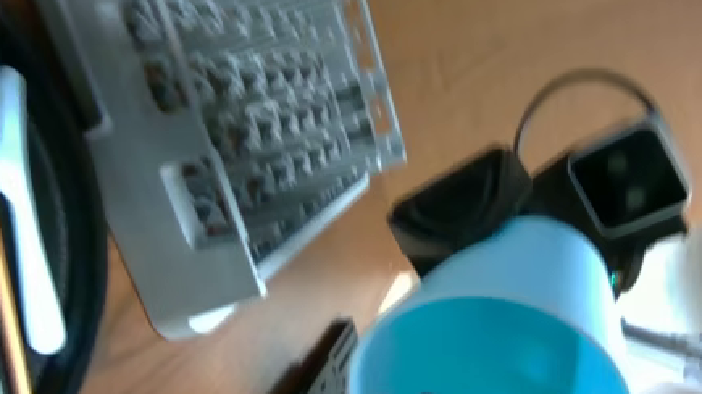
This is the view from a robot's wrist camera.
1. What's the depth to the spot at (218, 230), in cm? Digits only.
39.1
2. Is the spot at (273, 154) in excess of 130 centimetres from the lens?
No
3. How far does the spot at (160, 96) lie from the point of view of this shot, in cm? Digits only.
37.4
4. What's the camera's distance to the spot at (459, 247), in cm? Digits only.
17.5
